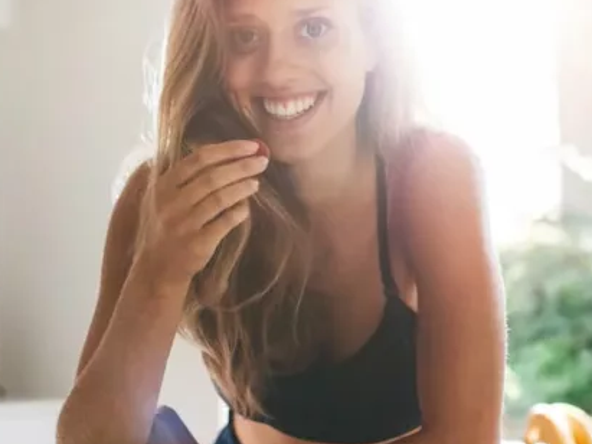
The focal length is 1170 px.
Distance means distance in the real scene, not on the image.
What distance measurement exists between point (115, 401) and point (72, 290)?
1.40 metres

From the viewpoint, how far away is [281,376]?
1.34 m

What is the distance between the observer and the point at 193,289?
1.32m

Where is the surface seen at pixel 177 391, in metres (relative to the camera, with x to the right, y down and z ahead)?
(-0.22, 0.31, 2.14)

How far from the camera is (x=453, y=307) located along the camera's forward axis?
48.2 inches

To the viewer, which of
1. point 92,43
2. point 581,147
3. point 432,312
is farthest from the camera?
point 92,43

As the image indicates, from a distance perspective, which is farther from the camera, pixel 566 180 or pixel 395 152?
pixel 566 180

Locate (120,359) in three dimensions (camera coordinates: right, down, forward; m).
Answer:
(-0.19, 0.15, 1.24)

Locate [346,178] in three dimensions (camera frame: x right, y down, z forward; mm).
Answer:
(58, -50, 1338)

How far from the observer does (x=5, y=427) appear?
7.84 feet

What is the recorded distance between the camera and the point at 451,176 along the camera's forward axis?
4.19 feet

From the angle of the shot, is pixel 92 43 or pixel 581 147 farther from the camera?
pixel 92 43

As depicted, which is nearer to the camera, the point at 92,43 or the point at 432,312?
the point at 432,312

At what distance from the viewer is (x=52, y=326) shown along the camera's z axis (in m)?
2.67

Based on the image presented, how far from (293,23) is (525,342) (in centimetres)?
93

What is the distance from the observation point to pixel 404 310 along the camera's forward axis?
1296 millimetres

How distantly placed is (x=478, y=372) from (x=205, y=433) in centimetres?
101

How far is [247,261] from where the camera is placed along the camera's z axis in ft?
4.40

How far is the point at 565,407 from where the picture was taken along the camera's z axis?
1.67m

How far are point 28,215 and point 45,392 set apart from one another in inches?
16.5

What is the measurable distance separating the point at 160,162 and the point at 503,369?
46cm

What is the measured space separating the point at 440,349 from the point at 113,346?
0.35 metres

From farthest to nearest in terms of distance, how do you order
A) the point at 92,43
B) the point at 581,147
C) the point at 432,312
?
1. the point at 92,43
2. the point at 581,147
3. the point at 432,312
